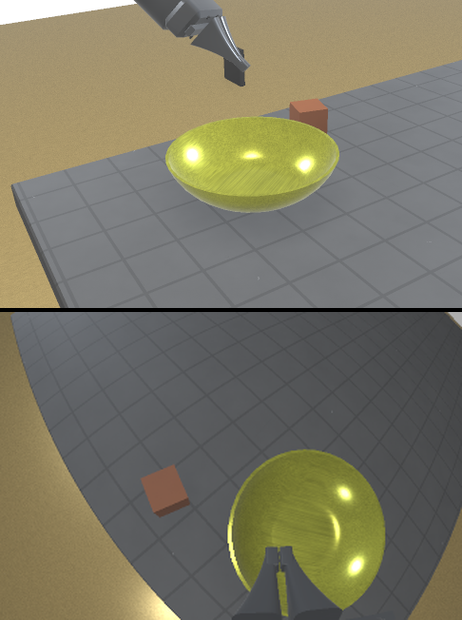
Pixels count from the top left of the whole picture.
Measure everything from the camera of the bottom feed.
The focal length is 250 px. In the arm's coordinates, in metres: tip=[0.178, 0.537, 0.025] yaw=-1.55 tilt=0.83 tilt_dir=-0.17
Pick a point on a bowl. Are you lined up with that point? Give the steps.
Bowl: at (311, 522)
Spot straight below the gripper: (251, 550)
Gap right in the picture ≈ 0.071 m
Gap up in the picture ≈ 0.030 m
Picture right, in the arm's axes = (cos(yaw), sin(yaw)) = (cos(-1.55), sin(-1.55)) = (0.021, -1.000)
Picture up, in the arm's axes = (-sin(yaw), cos(yaw)) = (1.000, 0.021)
Move = gap right × picture right + gap up × picture up = 0.071 × (0.021, -1.000) + 0.030 × (1.000, 0.021) = (0.031, -0.070) m
Target = tip + move = (0.178, 0.537) + (0.031, -0.070) = (0.209, 0.467) m
Length of the move = √(0.031² + (-0.070)²) = 0.077 m
Lined up (within 0.02 m)? 0.077 ≥ 0.02, so no
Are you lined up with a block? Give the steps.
Block: at (164, 491)
Spot straight below the gripper: (251, 550)
Gap right in the picture ≈ -0.083 m
Gap up in the picture ≈ 0.052 m
Picture right, in the arm's axes = (cos(yaw), sin(yaw)) = (cos(-1.55), sin(-1.55)) = (0.021, -1.000)
Picture up, in the arm's axes = (-sin(yaw), cos(yaw)) = (1.000, 0.021)
Move = gap right × picture right + gap up × picture up = -0.083 × (0.021, -1.000) + 0.052 × (1.000, 0.021) = (0.050, 0.084) m
Target = tip + move = (0.178, 0.537) + (0.050, 0.084) = (0.228, 0.621) m
Length of the move = √(0.050² + 0.084²) = 0.098 m
Lined up (within 0.02 m)? 0.098 ≥ 0.02, so no
